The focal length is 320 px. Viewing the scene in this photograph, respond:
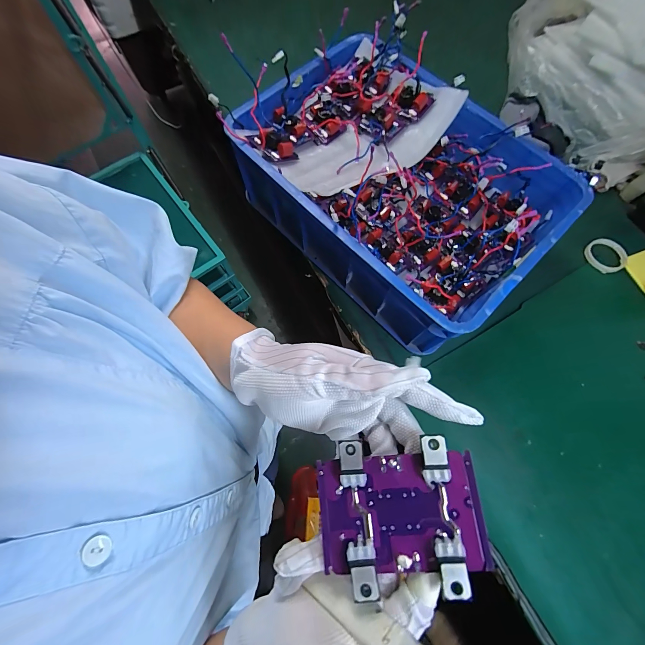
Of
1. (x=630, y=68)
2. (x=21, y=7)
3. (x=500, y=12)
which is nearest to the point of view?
(x=21, y=7)

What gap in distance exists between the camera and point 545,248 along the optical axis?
542 mm

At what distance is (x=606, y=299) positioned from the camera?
733 mm

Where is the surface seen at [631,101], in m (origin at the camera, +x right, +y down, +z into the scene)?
(0.751, -0.538, 0.768)

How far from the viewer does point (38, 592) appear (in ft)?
0.45

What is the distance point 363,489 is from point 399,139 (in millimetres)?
686

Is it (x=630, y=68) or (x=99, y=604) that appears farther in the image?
(x=630, y=68)

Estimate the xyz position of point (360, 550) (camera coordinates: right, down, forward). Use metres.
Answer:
(0.023, 0.137, 0.189)

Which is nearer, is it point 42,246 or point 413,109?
point 42,246

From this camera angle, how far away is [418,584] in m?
0.19

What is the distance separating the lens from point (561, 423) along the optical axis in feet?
2.12

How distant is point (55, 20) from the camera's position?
718 mm

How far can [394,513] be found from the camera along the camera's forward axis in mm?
197

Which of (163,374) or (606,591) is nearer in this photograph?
(163,374)

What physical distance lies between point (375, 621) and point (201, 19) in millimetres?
1482

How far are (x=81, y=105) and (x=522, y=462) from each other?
53.61 inches

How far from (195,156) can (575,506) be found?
191.8 cm

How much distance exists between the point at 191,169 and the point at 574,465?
1891mm

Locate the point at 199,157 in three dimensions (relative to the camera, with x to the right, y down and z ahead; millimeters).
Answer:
(-615, -829, 1581)

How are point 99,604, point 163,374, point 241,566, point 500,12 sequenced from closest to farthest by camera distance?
point 99,604 < point 163,374 < point 241,566 < point 500,12

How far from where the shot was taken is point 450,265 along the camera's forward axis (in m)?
0.63

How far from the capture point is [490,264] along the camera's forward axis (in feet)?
2.05

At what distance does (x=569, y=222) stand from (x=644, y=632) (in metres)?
0.71
